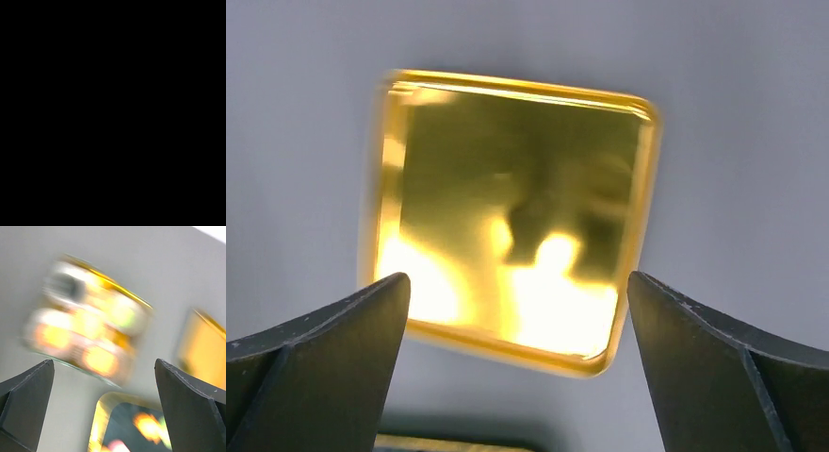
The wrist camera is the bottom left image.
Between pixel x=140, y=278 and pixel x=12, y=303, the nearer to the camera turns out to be pixel x=12, y=303.
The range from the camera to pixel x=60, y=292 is 33.0 centimetres.
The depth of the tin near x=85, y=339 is 33.8 centimetres.
